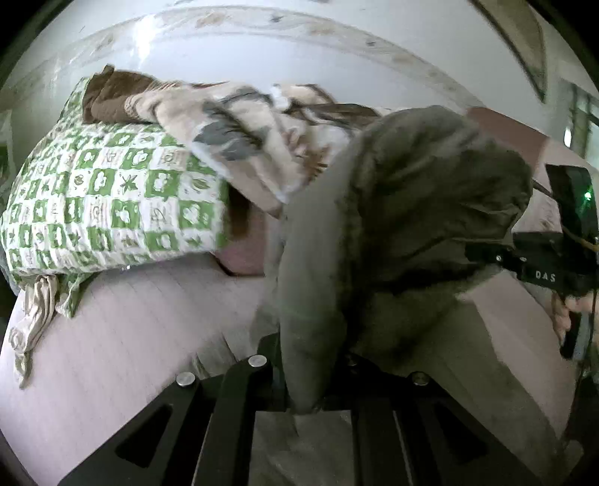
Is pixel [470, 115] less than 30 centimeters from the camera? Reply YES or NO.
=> NO
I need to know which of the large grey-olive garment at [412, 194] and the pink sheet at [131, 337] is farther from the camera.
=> pink sheet
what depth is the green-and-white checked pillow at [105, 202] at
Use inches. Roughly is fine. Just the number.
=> 8
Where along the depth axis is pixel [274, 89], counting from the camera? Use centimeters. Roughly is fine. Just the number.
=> 45
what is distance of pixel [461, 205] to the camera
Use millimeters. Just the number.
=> 104
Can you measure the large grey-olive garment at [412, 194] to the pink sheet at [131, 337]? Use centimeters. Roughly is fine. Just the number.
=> 37
